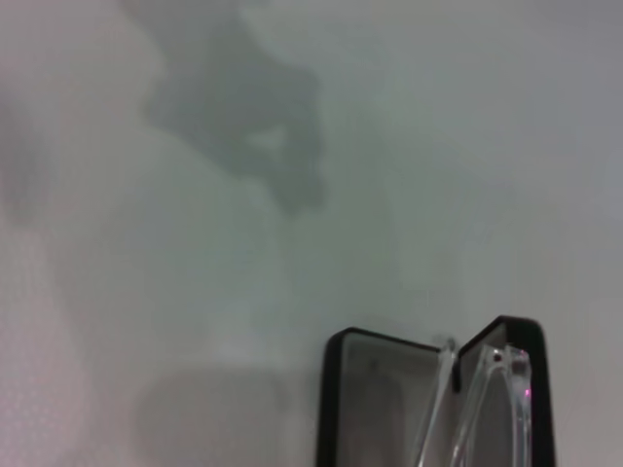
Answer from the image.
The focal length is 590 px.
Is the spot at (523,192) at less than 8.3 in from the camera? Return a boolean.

False

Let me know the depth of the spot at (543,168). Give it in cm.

41.6

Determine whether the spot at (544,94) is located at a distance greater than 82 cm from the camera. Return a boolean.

False

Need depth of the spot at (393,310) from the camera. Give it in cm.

30.1

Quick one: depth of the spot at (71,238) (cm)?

23.6

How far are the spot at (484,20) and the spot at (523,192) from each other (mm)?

136

